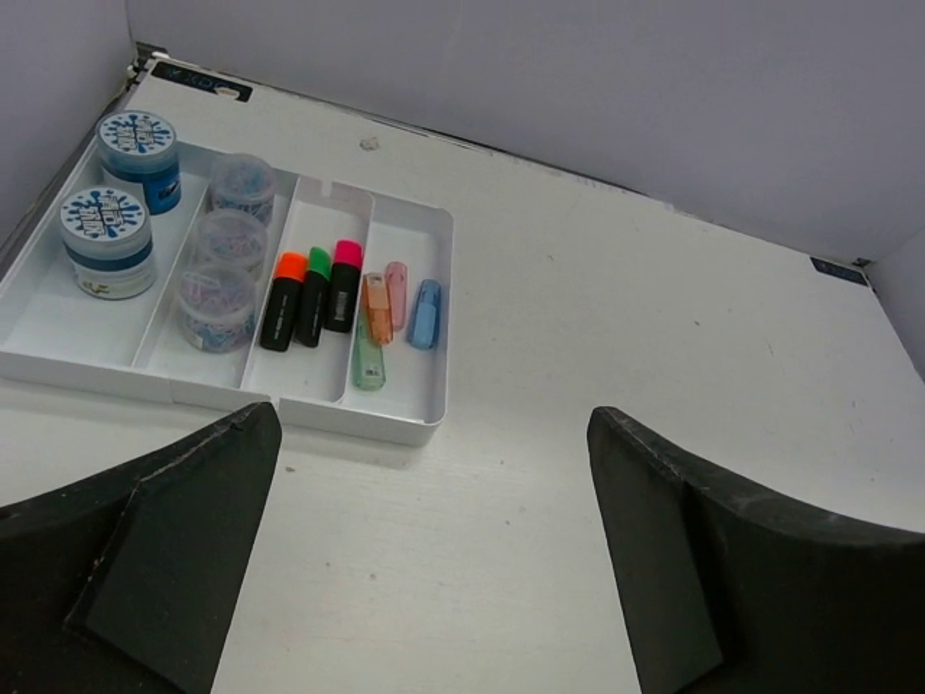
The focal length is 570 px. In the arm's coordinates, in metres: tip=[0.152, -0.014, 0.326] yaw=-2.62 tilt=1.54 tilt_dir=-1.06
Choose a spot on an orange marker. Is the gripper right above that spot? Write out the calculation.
Orange marker: pixel (373, 282)
Where the gripper would land: (292, 638)
Gap right in the picture ≈ 0.020 m
Gap up in the picture ≈ 0.312 m
Picture right, in the arm's axes = (cos(yaw), sin(yaw)) = (cos(-2.62), sin(-2.62)) = (-0.867, -0.498)
Picture up, in the arm's axes = (-sin(yaw), cos(yaw)) = (0.498, -0.867)
Move = gap right * picture right + gap up * picture up = 0.020 * (-0.867, -0.498) + 0.312 * (0.498, -0.867) = (0.138, -0.280) m
Target = tip + move = (0.152, -0.014) + (0.138, -0.280) = (0.290, -0.294) m
Distance to move = sqrt(0.138^2 + (-0.280)^2) = 0.312 m
Lined up (within 0.02 m)? 0.312 >= 0.02, so no
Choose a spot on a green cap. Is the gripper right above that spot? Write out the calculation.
Green cap: pixel (320, 260)
Where the gripper would land: (292, 638)
Gap right in the picture ≈ -0.035 m (measured parallel to the ground, though from here the point appears right of the landing spot)
Gap up in the picture ≈ 0.323 m
Picture right, in the arm's axes = (cos(yaw), sin(yaw)) = (cos(-2.62), sin(-2.62)) = (-0.867, -0.498)
Picture up, in the arm's axes = (-sin(yaw), cos(yaw)) = (0.498, -0.867)
Move = gap right * picture right + gap up * picture up = -0.035 * (-0.867, -0.498) + 0.323 * (0.498, -0.867) = (0.191, -0.263) m
Target = tip + move = (0.152, -0.014) + (0.191, -0.263) = (0.343, -0.277) m
Distance to move = sqrt(0.191^2 + (-0.263)^2) = 0.325 m
Lined up (within 0.02 m)? 0.325 >= 0.02, so no
